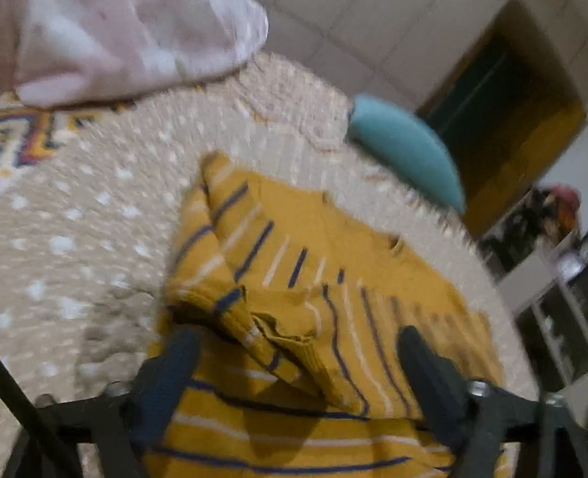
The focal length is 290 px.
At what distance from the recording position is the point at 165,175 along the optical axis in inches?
10.03

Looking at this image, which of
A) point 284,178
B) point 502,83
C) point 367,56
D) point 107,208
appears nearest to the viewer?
point 107,208

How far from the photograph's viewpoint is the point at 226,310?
14.5 centimetres

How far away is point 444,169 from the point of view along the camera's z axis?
735 mm

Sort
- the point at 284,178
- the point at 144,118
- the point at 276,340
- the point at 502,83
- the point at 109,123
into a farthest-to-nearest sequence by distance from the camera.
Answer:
1. the point at 502,83
2. the point at 284,178
3. the point at 144,118
4. the point at 109,123
5. the point at 276,340

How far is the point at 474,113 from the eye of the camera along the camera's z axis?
2.615 metres

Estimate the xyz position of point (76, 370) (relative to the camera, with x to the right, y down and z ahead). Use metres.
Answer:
(-0.116, 0.069, 0.111)

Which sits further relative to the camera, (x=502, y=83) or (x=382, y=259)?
(x=502, y=83)

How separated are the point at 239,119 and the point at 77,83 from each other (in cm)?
26.8

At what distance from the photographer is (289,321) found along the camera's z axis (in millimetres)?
183

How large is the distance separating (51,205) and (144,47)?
0.849 ft

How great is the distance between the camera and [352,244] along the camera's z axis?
0.336 meters

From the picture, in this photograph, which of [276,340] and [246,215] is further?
[246,215]

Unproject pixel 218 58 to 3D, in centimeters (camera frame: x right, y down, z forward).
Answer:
(-14.9, -35.3, 47.6)

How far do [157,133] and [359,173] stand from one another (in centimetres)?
41.5

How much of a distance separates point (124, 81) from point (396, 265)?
16.56 inches

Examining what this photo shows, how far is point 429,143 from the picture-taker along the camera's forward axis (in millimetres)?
740

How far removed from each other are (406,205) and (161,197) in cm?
53.1

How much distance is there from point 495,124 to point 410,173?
2833mm

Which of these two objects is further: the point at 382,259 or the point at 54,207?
the point at 382,259

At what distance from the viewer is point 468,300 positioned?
1.478ft

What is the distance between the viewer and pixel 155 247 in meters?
0.198

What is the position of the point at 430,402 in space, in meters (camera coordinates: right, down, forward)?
(0.042, 0.050, 0.072)
